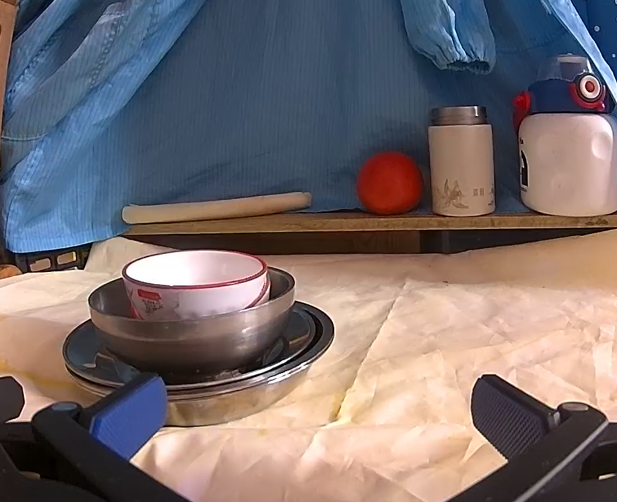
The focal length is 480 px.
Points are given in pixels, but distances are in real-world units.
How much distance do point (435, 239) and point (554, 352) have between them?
0.800 feet

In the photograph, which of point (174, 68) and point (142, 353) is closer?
point (142, 353)

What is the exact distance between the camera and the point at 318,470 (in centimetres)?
16.5

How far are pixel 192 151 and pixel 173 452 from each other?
0.460 meters

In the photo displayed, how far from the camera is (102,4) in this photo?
46.0 cm

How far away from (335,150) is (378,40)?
13.8 centimetres

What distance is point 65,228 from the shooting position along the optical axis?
537mm

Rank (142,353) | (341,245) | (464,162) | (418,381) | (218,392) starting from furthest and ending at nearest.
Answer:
(341,245) > (464,162) > (418,381) > (142,353) > (218,392)

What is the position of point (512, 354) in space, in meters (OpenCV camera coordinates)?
(0.128, 0.064, 0.276)

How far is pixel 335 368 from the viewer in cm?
28.5

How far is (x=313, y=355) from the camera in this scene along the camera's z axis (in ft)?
0.805

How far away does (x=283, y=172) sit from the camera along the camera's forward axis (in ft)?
1.889

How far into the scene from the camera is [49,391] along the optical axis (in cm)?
25.5

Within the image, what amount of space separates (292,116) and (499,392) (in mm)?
489

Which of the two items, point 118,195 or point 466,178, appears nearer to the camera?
point 466,178

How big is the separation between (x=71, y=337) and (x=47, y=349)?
0.065 metres

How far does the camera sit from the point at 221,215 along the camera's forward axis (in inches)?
21.72

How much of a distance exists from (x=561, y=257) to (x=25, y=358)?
474mm

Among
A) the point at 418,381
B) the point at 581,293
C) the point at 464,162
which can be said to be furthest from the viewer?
the point at 464,162

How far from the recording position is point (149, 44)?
47.7 centimetres

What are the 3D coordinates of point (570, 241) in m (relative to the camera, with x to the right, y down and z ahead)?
(0.254, -0.010, 0.417)

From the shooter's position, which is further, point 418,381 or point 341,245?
point 341,245

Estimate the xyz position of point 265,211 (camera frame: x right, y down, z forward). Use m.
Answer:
(-0.050, -0.045, 0.553)
